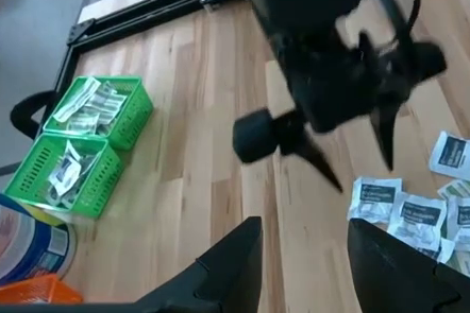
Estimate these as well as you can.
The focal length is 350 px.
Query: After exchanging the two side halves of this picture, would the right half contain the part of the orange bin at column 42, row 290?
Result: yes
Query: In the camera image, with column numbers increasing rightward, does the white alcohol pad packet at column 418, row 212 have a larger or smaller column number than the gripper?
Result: larger
